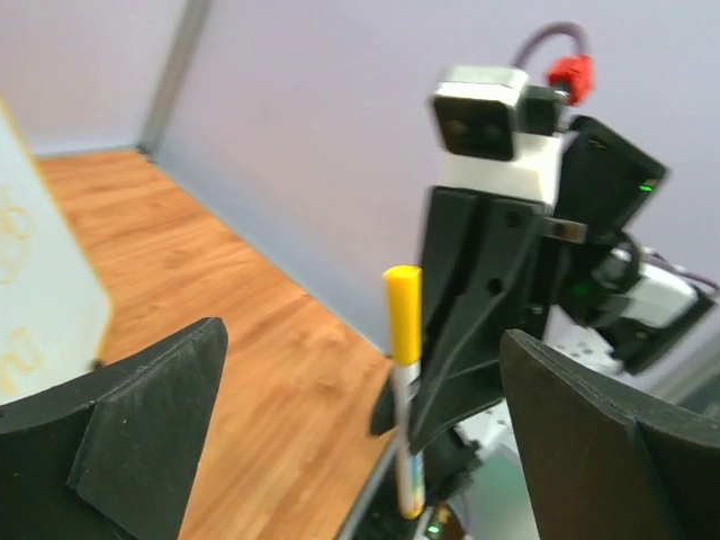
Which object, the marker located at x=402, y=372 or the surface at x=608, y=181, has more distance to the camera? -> the surface at x=608, y=181
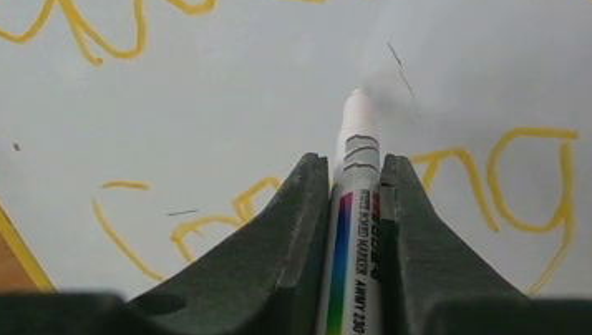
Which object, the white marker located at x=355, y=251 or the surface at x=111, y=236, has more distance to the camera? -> the surface at x=111, y=236
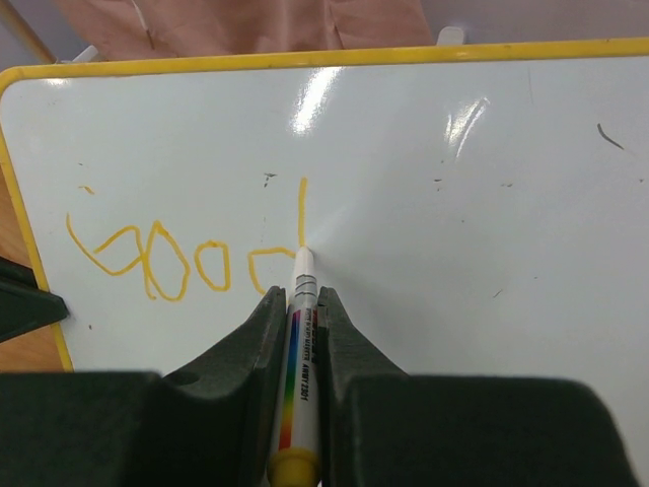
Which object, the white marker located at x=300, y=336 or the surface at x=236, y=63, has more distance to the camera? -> the surface at x=236, y=63
